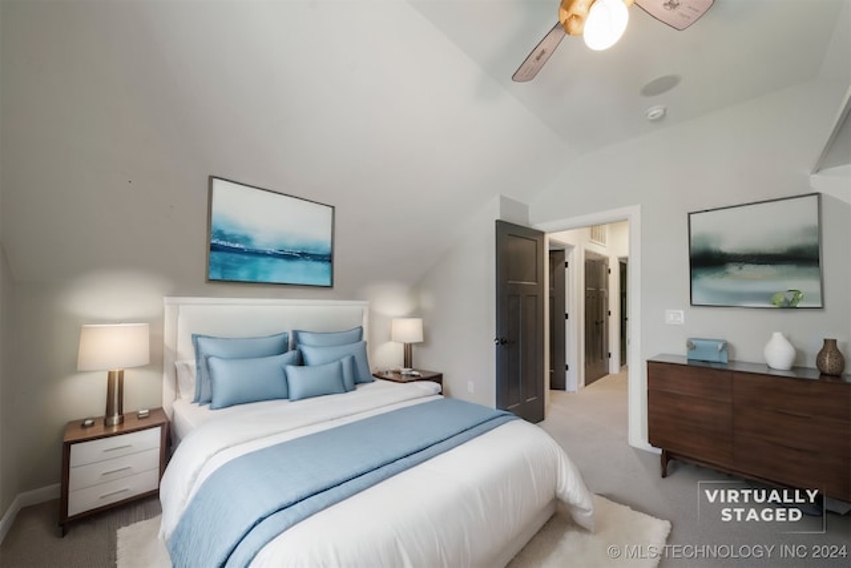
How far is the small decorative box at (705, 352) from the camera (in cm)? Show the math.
Edges: (686, 349), (728, 351)
Actual span ≈ 31.2 cm
Span in pixels = √((728 − 686)² + (351 − 349)²) = 42 px
Focal length ≈ 340 px
Depth = focal length × actual span / span in pixels = 340 × 31.2 / 42 = 252.6 cm
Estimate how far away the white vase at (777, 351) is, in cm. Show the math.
Edges: (779, 331), (779, 370)
Actual span ≈ 25.6 cm
Span in pixels = 370 − 331 = 39 px
Depth = focal length × actual span / span in pixels = 340 × 25.6 / 39 = 223.2 cm
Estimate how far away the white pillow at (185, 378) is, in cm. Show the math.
Edges: (188, 359), (191, 401)
Actual span ≈ 30.8 cm
Span in pixels = √((191 − 188)² + (401 − 359)²) = 42 px
Depth = focal length × actual span / span in pixels = 340 × 30.8 / 42 = 249.3 cm
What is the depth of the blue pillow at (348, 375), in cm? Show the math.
Edges: (347, 355), (350, 391)
Actual span ≈ 29.0 cm
Span in pixels = √((350 − 347)² + (391 − 355)²) = 36 px
Depth = focal length × actual span / span in pixels = 340 × 29.0 / 36 = 273.9 cm
